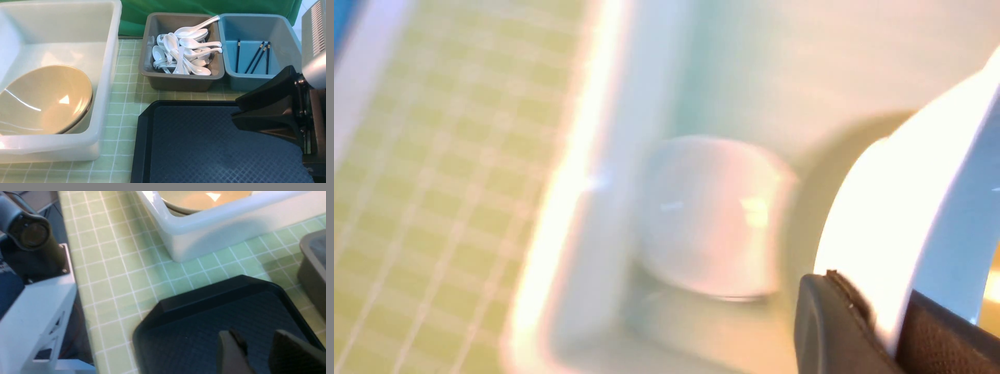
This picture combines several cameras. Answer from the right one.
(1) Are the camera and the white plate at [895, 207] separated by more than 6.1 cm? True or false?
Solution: True
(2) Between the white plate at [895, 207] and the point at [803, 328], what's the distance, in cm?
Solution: 3.4
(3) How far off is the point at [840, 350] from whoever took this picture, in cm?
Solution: 8.4
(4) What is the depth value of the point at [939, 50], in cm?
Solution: 36.4
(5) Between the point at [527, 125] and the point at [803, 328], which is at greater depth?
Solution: point at [527, 125]
